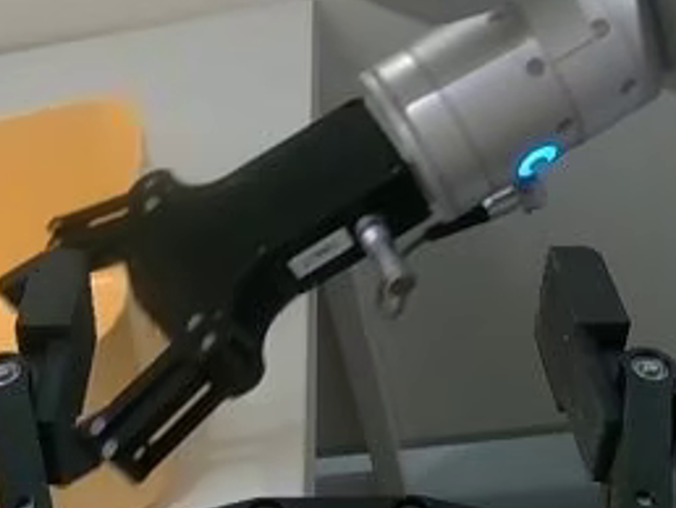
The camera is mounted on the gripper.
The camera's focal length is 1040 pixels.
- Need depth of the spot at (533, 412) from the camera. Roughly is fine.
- The depth is 122 centimeters.
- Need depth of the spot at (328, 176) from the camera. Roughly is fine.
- The depth is 32 centimeters.
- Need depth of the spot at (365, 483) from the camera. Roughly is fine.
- The depth is 128 centimeters.
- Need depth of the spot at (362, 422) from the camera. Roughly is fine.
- The depth is 117 centimeters.
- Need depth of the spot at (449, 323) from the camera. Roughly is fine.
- The depth is 111 centimeters.
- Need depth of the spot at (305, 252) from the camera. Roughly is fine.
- The depth is 32 centimeters.
